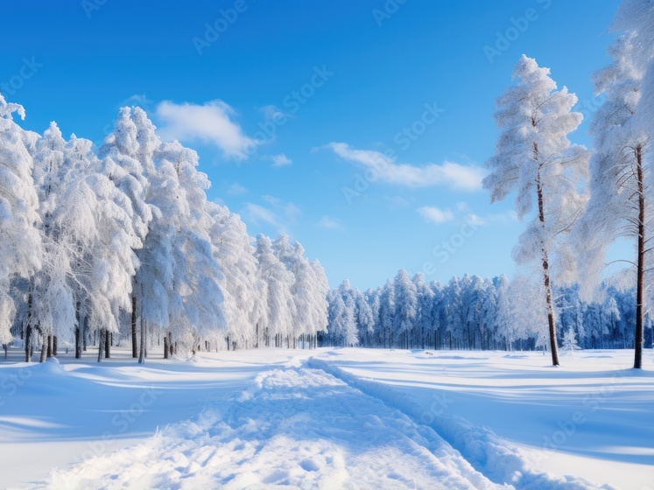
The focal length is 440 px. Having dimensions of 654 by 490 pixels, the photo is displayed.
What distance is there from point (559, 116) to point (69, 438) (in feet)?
71.8

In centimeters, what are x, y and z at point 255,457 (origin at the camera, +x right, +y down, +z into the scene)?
(-104, 307, 633)

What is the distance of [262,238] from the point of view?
5527 cm

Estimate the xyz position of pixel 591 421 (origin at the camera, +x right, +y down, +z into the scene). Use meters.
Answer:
(4.99, 3.33, 8.20)

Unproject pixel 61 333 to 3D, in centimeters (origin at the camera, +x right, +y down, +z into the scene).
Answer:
(-1277, 428, 2123)

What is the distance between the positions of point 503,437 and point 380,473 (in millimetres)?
2946

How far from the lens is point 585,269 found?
57.1ft

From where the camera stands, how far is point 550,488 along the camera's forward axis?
16.3 ft

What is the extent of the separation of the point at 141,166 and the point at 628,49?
79.5ft

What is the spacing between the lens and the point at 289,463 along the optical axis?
6.00 meters

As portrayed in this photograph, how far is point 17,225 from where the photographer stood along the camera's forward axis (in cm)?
1946

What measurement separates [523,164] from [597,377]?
9.59 meters

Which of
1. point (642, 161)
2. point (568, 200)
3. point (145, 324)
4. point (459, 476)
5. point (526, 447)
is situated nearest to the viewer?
point (459, 476)

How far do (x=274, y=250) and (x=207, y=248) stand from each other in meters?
31.5

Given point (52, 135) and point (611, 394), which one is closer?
point (611, 394)

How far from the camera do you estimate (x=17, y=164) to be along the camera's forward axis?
19394 millimetres

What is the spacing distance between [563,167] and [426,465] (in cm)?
1829

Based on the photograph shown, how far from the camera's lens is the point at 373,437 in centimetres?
743

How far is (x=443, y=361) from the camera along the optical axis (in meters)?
25.7

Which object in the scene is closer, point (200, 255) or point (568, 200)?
point (568, 200)

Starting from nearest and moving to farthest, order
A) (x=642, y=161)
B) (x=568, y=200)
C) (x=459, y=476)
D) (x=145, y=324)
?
1. (x=459, y=476)
2. (x=642, y=161)
3. (x=568, y=200)
4. (x=145, y=324)

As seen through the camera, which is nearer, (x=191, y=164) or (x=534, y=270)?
(x=534, y=270)

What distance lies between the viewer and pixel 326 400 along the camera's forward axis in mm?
11563
